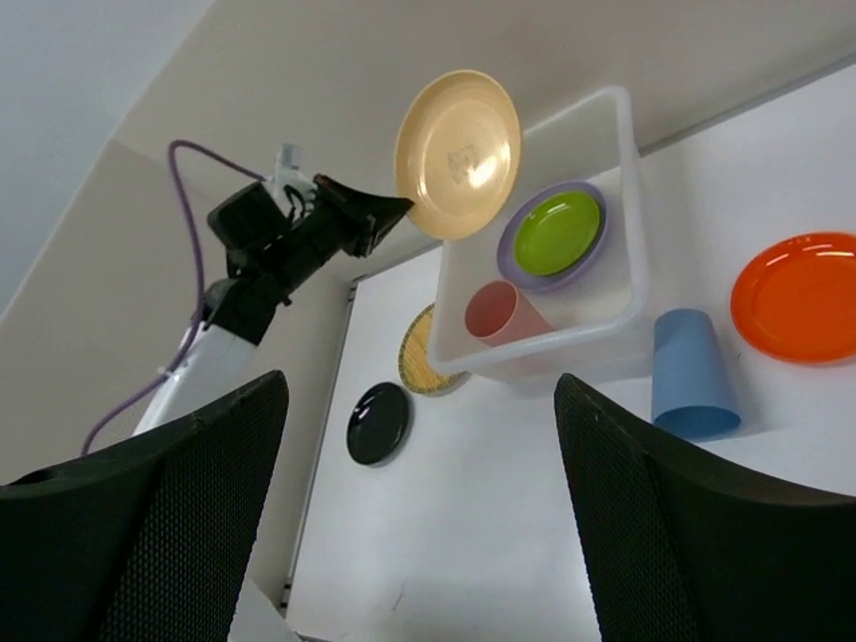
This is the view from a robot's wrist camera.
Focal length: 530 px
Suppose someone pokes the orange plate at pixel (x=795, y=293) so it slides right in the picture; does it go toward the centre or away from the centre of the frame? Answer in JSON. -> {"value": "away from the centre"}
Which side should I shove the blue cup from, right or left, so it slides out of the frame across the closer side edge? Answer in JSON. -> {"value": "left"}
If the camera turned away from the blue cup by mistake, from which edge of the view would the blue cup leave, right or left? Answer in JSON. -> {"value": "right"}
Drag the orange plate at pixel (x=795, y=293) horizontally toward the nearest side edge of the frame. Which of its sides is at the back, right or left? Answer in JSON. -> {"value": "left"}
